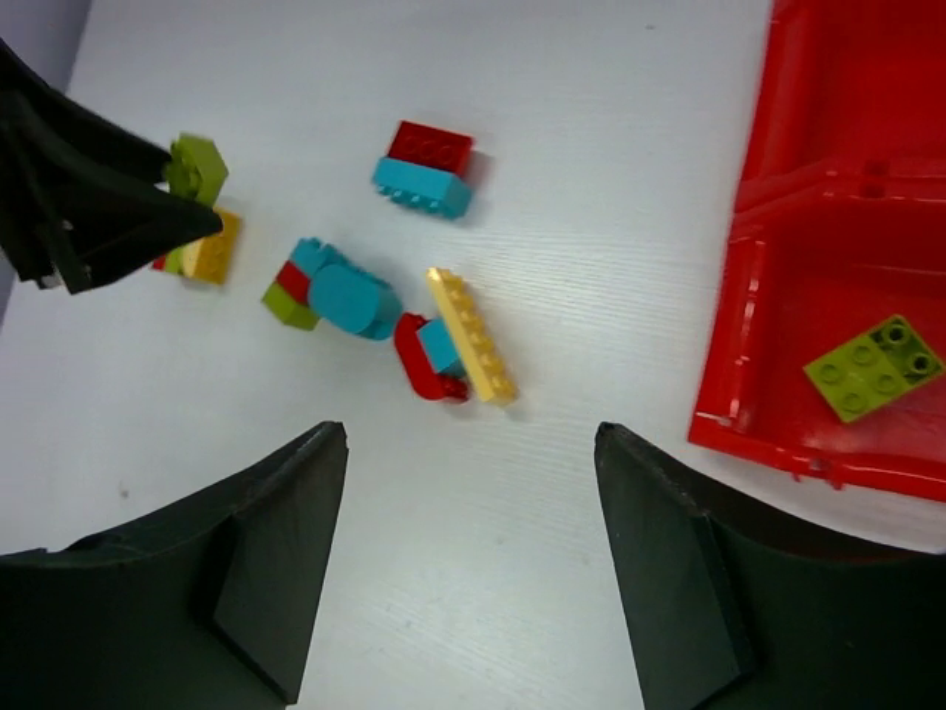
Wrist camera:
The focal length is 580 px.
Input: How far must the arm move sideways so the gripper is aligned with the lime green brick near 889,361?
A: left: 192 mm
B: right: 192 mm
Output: B
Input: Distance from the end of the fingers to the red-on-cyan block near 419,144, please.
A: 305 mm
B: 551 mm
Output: A
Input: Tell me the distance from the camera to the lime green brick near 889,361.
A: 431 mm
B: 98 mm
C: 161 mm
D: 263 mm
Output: D
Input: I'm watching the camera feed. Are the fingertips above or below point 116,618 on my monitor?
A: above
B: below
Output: A
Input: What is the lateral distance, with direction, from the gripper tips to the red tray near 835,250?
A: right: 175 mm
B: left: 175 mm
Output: A
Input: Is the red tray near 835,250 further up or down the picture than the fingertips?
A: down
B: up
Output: B
